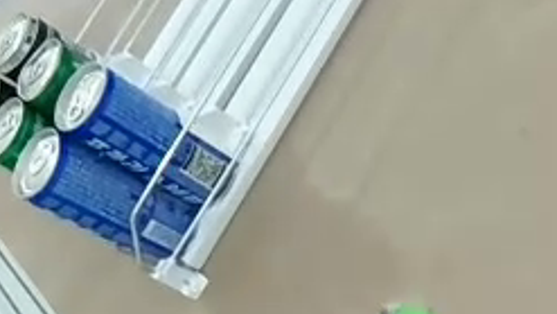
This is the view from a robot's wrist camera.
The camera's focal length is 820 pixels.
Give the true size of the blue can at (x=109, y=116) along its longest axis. From one end to the other, the blue can at (x=109, y=116) is roughly 12.8 centimetres.
